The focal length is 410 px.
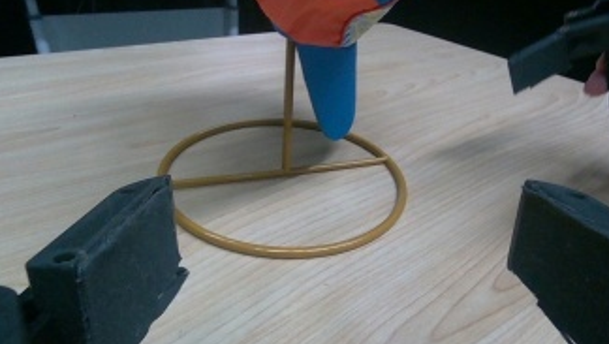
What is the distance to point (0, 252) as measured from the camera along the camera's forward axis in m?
0.19

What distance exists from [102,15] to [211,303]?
169.3 centimetres

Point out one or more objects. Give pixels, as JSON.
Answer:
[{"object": "ring", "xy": [284, 190]}]

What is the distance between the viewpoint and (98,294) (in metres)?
0.06

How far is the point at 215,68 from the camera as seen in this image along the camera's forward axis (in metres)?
0.45

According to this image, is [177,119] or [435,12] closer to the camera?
[177,119]

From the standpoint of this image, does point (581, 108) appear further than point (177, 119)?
Yes

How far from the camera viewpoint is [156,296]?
0.276 ft

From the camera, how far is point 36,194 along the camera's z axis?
0.23 m

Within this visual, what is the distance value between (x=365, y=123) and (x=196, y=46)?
277mm

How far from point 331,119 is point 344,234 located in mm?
67

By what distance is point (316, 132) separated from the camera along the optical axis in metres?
0.33

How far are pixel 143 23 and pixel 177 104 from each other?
1.52 m

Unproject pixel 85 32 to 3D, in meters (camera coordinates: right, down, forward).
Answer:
(-0.822, -0.521, 1.546)

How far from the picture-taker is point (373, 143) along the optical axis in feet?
1.02

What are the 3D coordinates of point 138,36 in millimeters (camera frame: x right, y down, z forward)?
(-678, -551, 1681)

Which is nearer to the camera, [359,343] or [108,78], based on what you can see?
[359,343]

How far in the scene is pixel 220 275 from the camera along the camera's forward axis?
19.1cm
